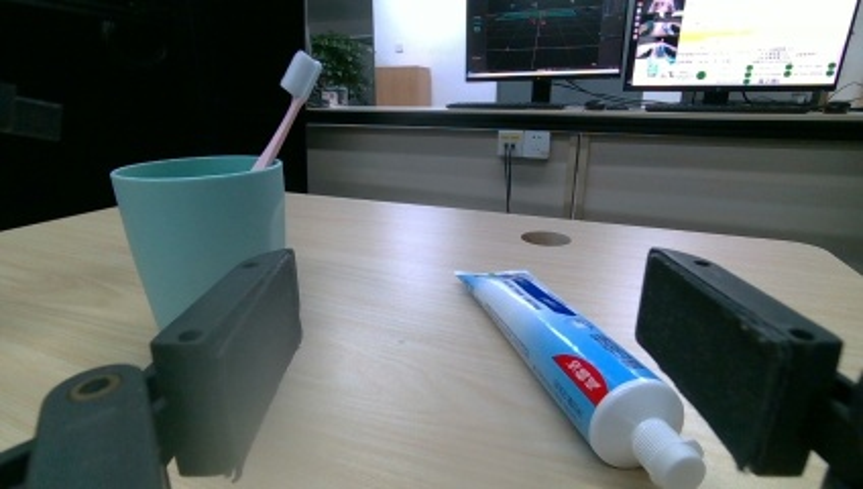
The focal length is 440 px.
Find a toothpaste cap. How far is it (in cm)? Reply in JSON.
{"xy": [670, 455], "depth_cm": 14.0}
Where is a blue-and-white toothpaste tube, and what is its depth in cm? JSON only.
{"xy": [621, 406], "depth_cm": 15.7}
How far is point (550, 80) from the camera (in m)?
1.681
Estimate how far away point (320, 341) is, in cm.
25.9
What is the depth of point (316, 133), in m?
1.659
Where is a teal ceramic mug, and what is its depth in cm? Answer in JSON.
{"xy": [202, 208], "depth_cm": 21.1}
